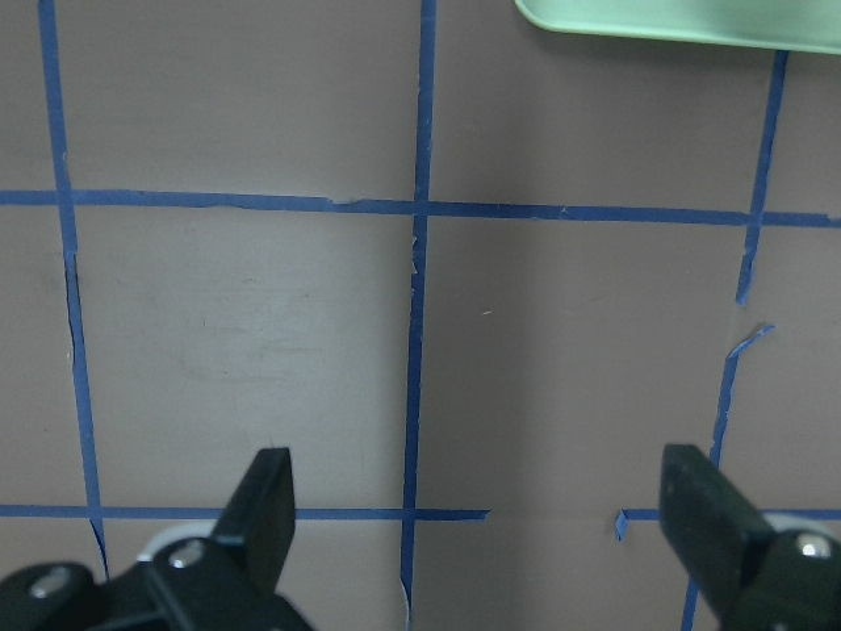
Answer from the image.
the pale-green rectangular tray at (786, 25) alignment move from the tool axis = Right by 21.7 cm, up by 17.4 cm
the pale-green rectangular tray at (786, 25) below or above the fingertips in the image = Above
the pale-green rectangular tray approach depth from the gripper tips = 29.3 cm
